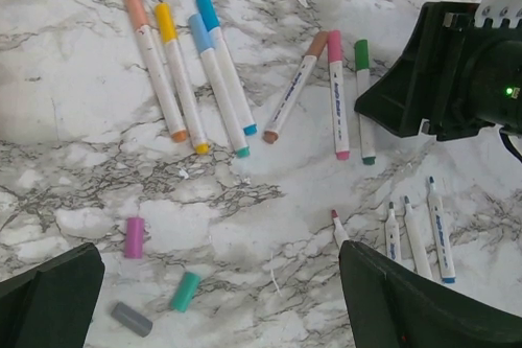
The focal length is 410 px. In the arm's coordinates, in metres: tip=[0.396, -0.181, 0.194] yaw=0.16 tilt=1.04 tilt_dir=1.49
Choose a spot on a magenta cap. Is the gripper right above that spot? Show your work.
Magenta cap: at (135, 223)
Going straight down, the gripper lands at: (141, 250)
Offset right in the picture ≈ -0.005 m
Offset up in the picture ≈ 0.019 m
Picture right, in the arm's axes = (cos(yaw), sin(yaw)) = (cos(0.16), sin(0.16)) = (0.987, 0.159)
Picture up, in the arm's axes = (-sin(yaw), cos(yaw)) = (-0.159, 0.987)
Move = offset right × picture right + offset up × picture up = -0.005 × (0.987, 0.159) + 0.019 × (-0.159, 0.987) = (-0.008, 0.018) m
New position = tip + move = (0.396, -0.181) + (-0.008, 0.018) = (0.388, -0.163) m
Length of the move = √((-0.008)² + 0.018²) = 0.01970 m
Lined up (within 0.02 m)? 0.01970 < 0.02, so yes
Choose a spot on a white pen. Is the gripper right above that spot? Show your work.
White pen: at (202, 40)
Going straight down, the gripper lands at: (141, 250)
Offset right in the picture ≈ 0.044 m
Offset up in the picture ≈ 0.169 m
Picture right, in the arm's axes = (cos(yaw), sin(yaw)) = (cos(0.16), sin(0.16)) = (0.987, 0.159)
Picture up, in the arm's axes = (-sin(yaw), cos(yaw)) = (-0.159, 0.987)
Move = offset right × picture right + offset up × picture up = 0.044 × (0.987, 0.159) + 0.169 × (-0.159, 0.987) = (0.017, 0.174) m
New position = tip + move = (0.396, -0.181) + (0.017, 0.174) = (0.413, -0.007) m
Length of the move = √(0.017² + 0.174²) = 0.175 m
Lined up (within 0.02 m)? 0.175 ≥ 0.02, so no
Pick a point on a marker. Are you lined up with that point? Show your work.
Marker: at (304, 71)
Going straight down, the gripper lands at: (141, 250)
Offset right in the picture ≈ 0.139 m
Offset up in the picture ≈ 0.158 m
Picture right, in the arm's axes = (cos(yaw), sin(yaw)) = (cos(0.16), sin(0.16)) = (0.987, 0.159)
Picture up, in the arm's axes = (-sin(yaw), cos(yaw)) = (-0.159, 0.987)
Move = offset right × picture right + offset up × picture up = 0.139 × (0.987, 0.159) + 0.158 × (-0.159, 0.987) = (0.112, 0.178) m
New position = tip + move = (0.396, -0.181) + (0.112, 0.178) = (0.508, -0.003) m
Length of the move = √(0.112² + 0.178²) = 0.210 m
Lined up (within 0.02 m)? 0.210 ≥ 0.02, so no
